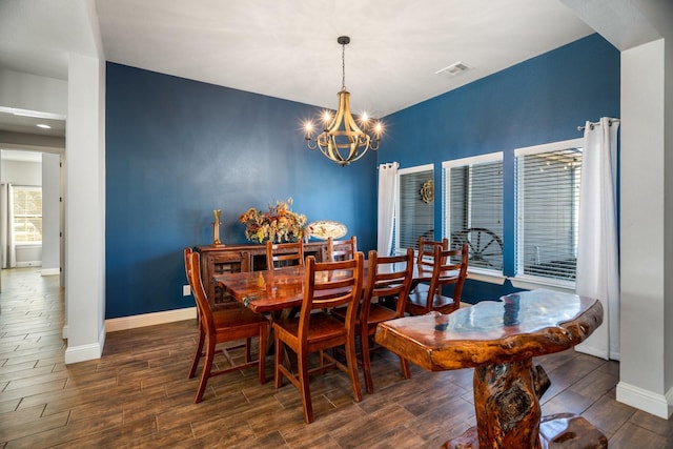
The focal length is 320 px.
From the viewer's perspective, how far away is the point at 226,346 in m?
3.18

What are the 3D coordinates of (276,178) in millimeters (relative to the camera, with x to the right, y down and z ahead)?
(-856, -655, 4586)

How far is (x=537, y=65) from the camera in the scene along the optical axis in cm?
342

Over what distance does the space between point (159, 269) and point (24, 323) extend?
5.45ft

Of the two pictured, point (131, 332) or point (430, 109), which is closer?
point (131, 332)

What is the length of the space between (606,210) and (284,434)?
3.14 m

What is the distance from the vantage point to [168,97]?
12.7 ft

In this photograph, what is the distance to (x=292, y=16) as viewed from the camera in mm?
2713

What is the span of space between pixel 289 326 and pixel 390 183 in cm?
341

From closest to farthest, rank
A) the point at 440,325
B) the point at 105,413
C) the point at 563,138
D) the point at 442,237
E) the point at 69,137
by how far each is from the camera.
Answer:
the point at 440,325
the point at 105,413
the point at 69,137
the point at 563,138
the point at 442,237

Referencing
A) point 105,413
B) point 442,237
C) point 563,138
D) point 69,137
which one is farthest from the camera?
point 442,237

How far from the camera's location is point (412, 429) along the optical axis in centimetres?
189

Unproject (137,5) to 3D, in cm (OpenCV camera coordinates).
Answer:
(-159, -174, 258)

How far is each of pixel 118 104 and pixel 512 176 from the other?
4.50m

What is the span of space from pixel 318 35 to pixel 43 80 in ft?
9.22

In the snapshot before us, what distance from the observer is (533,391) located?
1.55 m

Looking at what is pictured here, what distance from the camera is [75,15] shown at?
2232 mm

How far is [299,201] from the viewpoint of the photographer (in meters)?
4.79

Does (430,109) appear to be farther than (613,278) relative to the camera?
Yes

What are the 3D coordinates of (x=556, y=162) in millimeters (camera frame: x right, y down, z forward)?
(2295, -646, 3375)

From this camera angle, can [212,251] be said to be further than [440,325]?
Yes

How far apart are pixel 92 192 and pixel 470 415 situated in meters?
3.43

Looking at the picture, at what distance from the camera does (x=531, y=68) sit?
3479mm
